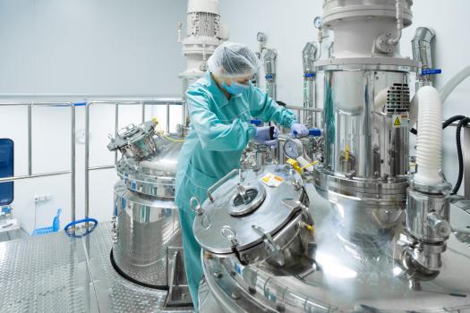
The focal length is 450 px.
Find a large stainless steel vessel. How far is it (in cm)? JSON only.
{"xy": [148, 212], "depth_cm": 310.5}
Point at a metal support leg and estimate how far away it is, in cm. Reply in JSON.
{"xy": [72, 163], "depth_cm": 410.4}
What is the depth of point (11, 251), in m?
3.789
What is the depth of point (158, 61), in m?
6.000
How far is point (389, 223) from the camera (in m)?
1.756
